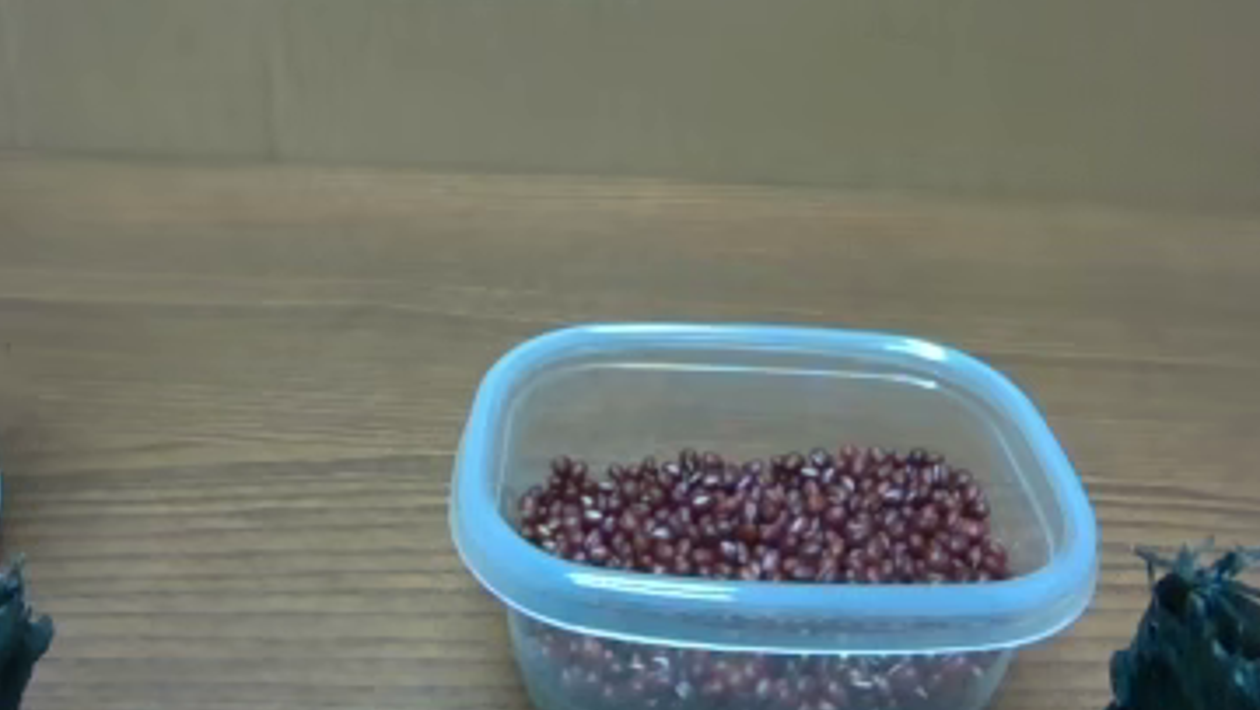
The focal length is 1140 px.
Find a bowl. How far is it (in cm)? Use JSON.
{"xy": [705, 669], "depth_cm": 26.3}
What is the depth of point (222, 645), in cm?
32.4
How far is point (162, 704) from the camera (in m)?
0.30
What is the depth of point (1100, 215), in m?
0.61
